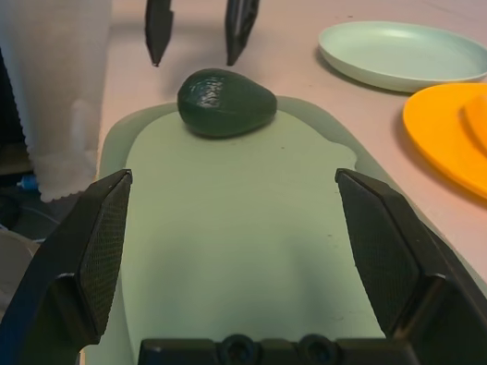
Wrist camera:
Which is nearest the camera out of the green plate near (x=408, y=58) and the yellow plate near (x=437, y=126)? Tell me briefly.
Looks like the yellow plate.
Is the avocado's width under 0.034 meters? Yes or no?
No
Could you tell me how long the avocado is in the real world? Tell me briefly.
My estimate is 0.087 meters.
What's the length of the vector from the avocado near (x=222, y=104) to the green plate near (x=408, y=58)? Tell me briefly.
My estimate is 0.278 meters.
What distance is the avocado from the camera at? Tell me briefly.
I'd say 0.294 meters.
